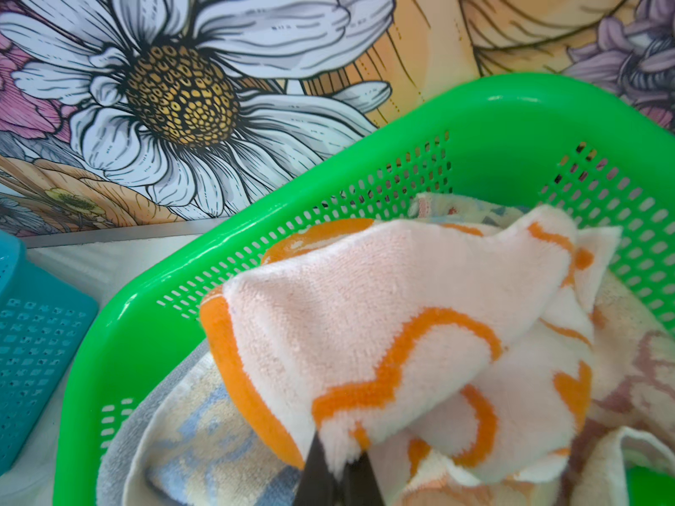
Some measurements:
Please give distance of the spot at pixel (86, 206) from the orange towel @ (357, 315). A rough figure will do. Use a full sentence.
Measured point to point, the spot at pixel (86, 206) and the orange towel @ (357, 315) are 48 cm apart.
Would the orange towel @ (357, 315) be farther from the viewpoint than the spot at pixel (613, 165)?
nope
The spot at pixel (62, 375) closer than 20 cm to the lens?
nope
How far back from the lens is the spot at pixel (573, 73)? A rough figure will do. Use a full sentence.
The estimated depth of the spot at pixel (573, 73) from the camera is 18 cm.
